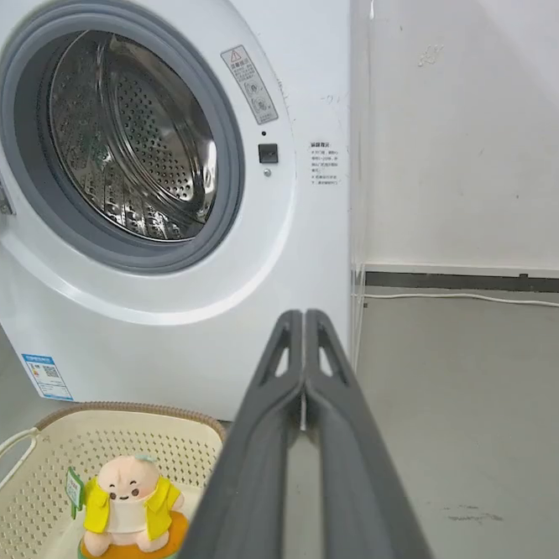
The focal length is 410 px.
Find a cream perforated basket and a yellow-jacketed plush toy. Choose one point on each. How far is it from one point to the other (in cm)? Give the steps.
Cream perforated basket: at (18, 530), depth: about 51.7 cm
Yellow-jacketed plush toy: at (133, 498), depth: about 48.9 cm
Difference across the image: about 17.5 cm
Depth difference = 51.7 - 48.9 = 2.8 cm
Straight-line distance = sqrt(difference across the image^2 + depth difference^2) = sqrt(17.5^2 + 2.8^2) = 17.7 cm
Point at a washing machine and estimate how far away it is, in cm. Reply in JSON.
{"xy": [85, 152], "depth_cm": 65.7}
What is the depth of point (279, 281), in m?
0.533
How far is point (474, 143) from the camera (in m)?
0.877
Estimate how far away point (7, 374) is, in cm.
90.5
